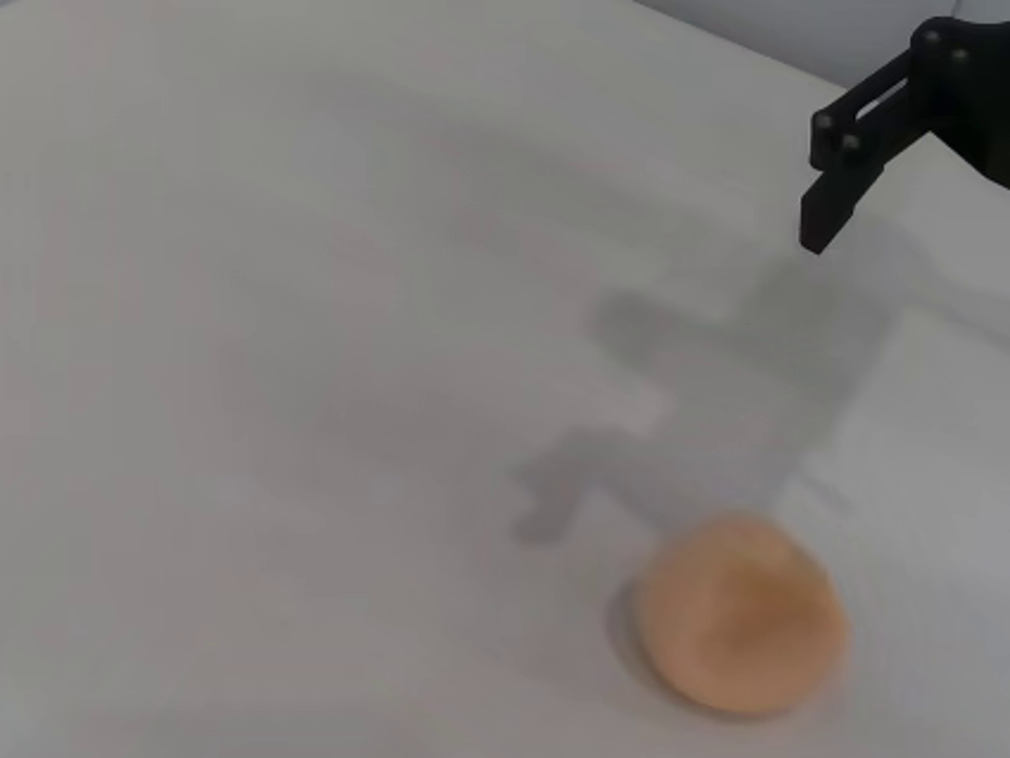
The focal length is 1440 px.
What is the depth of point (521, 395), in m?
0.526
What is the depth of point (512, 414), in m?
0.515
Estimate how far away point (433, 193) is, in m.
0.623
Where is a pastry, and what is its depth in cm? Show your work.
Location: (737, 614)
Edges: (664, 545), (813, 694)
Span in pixels = √((813 − 664)² + (694 − 545)²) = 211 px
Actual span ≈ 7.0 cm
Distance = focal length × actual span / span in pixels = 1440 × 7.0 / 211 = 47.8 cm
